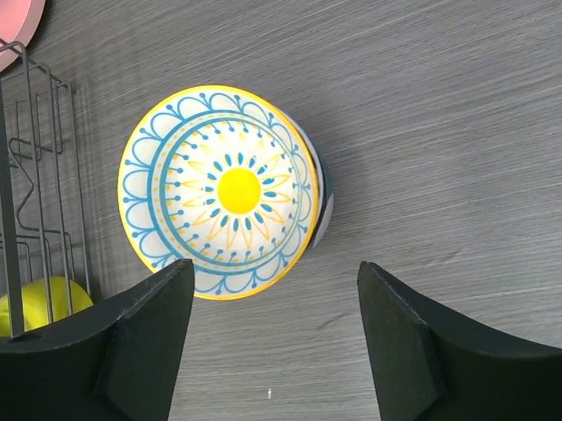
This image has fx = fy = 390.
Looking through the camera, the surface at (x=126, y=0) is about 0.408 meters away.
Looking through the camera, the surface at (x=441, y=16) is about 0.301 meters away.
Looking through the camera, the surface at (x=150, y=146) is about 0.240 meters away.
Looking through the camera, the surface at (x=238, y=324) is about 0.340 meters away.
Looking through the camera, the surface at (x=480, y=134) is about 0.286 meters away.
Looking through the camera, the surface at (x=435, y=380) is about 0.074 meters away.
